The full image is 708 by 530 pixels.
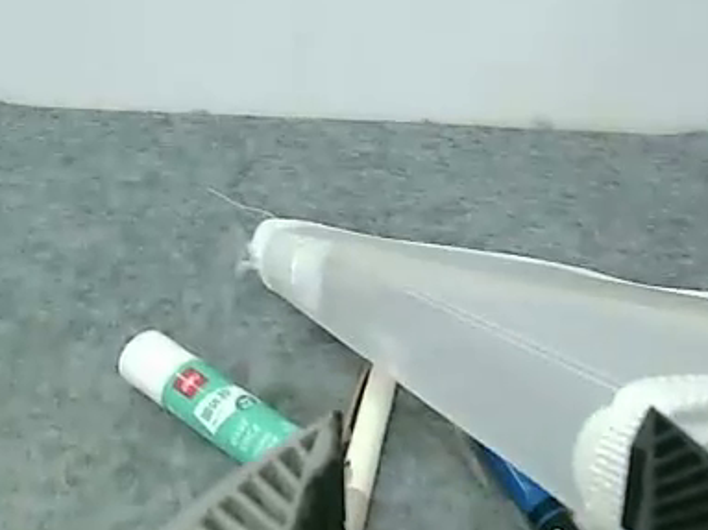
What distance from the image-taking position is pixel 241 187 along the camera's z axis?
1.112 feet

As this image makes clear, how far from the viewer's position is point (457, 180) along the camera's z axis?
348 millimetres

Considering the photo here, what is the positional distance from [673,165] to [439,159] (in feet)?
0.347

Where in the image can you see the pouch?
(588, 346)

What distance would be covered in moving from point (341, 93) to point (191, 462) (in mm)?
238

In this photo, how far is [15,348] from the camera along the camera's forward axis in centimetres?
27.1

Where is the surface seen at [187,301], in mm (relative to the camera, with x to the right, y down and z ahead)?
(-56, 13, 290)

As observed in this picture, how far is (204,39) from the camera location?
42.3cm

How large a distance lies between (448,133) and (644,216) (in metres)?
0.095

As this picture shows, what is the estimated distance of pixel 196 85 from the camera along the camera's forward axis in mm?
429

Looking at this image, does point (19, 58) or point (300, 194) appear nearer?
point (300, 194)

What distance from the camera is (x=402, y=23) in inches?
16.37

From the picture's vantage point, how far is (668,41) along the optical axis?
1.344 feet

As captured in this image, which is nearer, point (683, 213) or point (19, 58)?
point (683, 213)

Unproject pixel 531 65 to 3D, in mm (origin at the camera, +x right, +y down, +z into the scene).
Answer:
(89, -101, 420)

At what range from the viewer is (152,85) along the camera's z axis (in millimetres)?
428

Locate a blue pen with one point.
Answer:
(549, 529)

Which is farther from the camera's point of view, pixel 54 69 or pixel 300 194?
pixel 54 69

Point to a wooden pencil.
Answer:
[354,475]

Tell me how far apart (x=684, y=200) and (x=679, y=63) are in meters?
0.106
